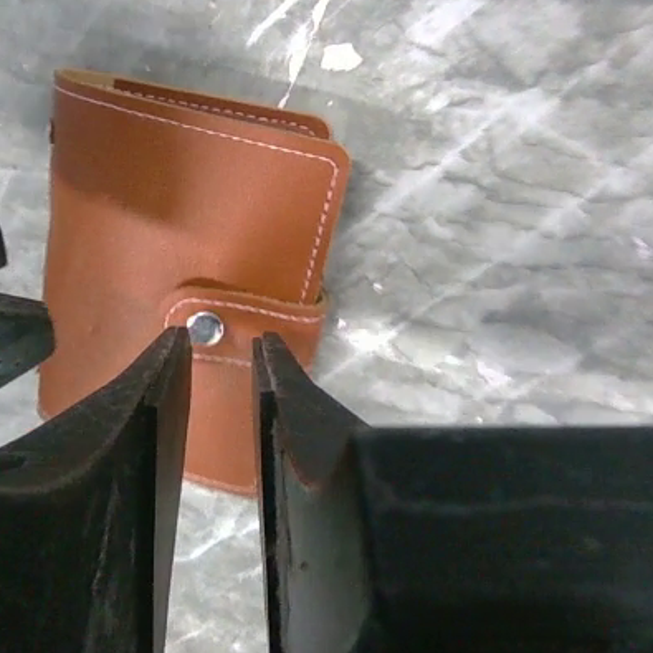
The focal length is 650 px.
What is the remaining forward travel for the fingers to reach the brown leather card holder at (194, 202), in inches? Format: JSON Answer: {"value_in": 1}
